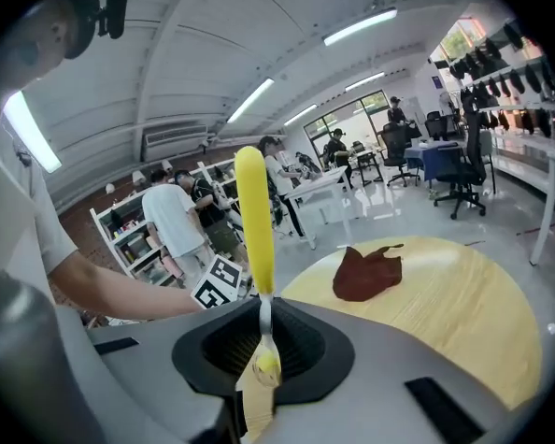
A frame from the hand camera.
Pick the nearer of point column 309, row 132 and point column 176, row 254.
Point column 176, row 254
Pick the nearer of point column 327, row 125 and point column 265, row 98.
Point column 265, row 98
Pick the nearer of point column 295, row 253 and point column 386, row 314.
Point column 386, row 314
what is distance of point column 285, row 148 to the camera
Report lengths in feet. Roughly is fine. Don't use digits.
Fifteen feet
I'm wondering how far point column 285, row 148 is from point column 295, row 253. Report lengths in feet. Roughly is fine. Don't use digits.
Thirteen feet
